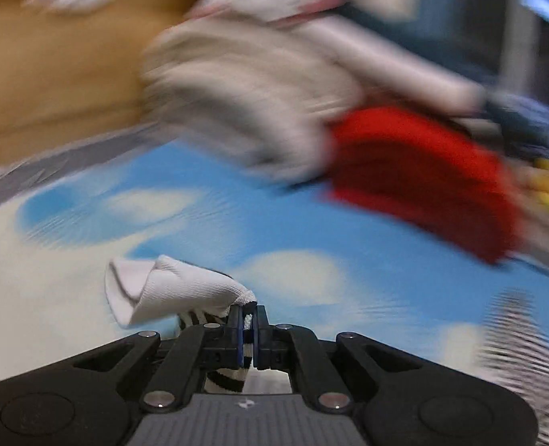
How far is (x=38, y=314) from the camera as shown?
24.8cm

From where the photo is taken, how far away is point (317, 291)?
409mm

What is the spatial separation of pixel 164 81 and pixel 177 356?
891mm

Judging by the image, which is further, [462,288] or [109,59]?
[109,59]

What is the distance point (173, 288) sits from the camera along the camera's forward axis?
0.524ft

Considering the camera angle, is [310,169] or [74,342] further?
[310,169]

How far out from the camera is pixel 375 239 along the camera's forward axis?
0.581 meters

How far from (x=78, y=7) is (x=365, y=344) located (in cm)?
95.0

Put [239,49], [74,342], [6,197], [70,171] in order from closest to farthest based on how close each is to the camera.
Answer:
1. [74,342]
2. [6,197]
3. [70,171]
4. [239,49]

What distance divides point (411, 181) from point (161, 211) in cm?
53.9

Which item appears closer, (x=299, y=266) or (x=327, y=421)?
(x=327, y=421)

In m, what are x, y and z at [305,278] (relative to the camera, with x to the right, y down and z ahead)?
(0.045, 0.080, 0.427)

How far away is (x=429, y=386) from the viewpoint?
0.189ft

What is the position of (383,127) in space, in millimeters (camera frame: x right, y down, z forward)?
(247, -215, 618)

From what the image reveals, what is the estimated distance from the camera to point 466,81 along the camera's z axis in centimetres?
60.0

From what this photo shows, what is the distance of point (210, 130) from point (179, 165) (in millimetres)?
161

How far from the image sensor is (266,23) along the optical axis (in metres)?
0.654

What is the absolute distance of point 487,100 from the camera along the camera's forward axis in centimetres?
60.9

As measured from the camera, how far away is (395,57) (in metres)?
0.621

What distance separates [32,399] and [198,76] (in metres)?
0.829

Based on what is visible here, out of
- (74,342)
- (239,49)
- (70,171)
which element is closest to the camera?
(74,342)

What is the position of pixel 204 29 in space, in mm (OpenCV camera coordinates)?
(-191, -565, 718)

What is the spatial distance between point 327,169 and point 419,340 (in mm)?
491
